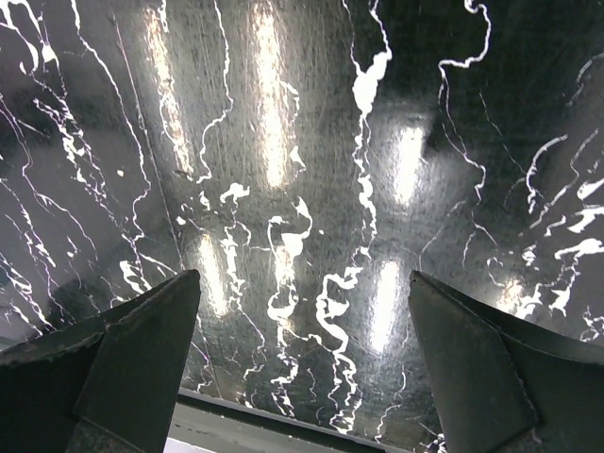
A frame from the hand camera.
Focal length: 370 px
Find the real distance, not the image one, between pixel (x=545, y=102) and pixel (x=246, y=140).
A. 13.9 centimeters
B. 7.4 centimeters
Answer: A
Which is nearer to us in this shot, pixel (x=545, y=102) or pixel (x=152, y=426)?
A. pixel (x=545, y=102)
B. pixel (x=152, y=426)
Answer: B
I want to know how far pixel (x=505, y=199) is from the camera.
A. 18.0 centimeters
B. 10.0 centimeters
C. 5.6 centimeters
D. 32.3 centimeters
Answer: A
Need to know the nearer one: pixel (x=158, y=328) or pixel (x=124, y=130).
A. pixel (x=158, y=328)
B. pixel (x=124, y=130)
Answer: A
Range to pixel (x=246, y=140)?
A. 12.7 centimeters
B. 31.2 centimeters
C. 19.9 centimeters
Answer: C
Guess how far pixel (x=222, y=79) is from the lens.
A. 18.2 centimeters
B. 141.3 centimeters
C. 36.0 centimeters
D. 71.3 centimeters
Answer: A
